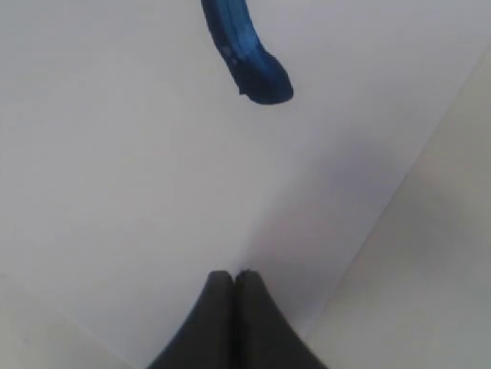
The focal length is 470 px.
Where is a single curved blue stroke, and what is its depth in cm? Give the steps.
Position in the image: (237, 43)
Edge pixels: (217, 50), (255, 31)
Span in pixels = √((255 - 217)² + (50 - 31)²) = 42 px
Physical span ≈ 1.3 cm
Depth = focal length · physical span / span in pixels = 470 · 1.3 / 42 = 14.5 cm
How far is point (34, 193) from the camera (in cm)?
14.1
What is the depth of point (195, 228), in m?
0.14
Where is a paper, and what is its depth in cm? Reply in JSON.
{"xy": [115, 136], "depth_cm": 14.5}
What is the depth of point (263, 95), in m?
0.14
